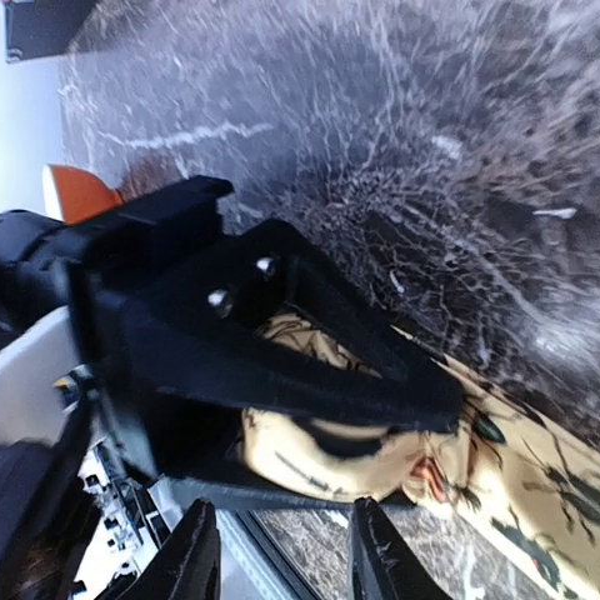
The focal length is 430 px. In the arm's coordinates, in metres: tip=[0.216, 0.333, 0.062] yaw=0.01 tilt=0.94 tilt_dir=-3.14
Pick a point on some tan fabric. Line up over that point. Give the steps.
Tan fabric: at (581, 525)
Going straight down, the gripper lands at: (421, 429)
Offset right in the picture ≈ 0.056 m
Offset up in the picture ≈ 0.009 m (measured in the arm's xy plane; from this camera angle, the point appears below the landing spot)
Picture right, in the arm's axes = (cos(yaw), sin(yaw)) = (cos(0.01), sin(0.01)) = (1.000, 0.010)
Picture up, in the arm's axes = (-sin(yaw), cos(yaw)) = (-0.010, 1.000)
Move = offset right × picture right + offset up × picture up = 0.056 × (1.000, 0.010) + 0.009 × (-0.010, 1.000) = (0.056, 0.010) m
New position = tip + move = (0.216, 0.333) + (0.056, 0.010) = (0.272, 0.343) m
Length of the move = √(0.056² + 0.010²) = 0.057 m
Lined up already (within 0.02 m)? 0.057 ≥ 0.02, so no
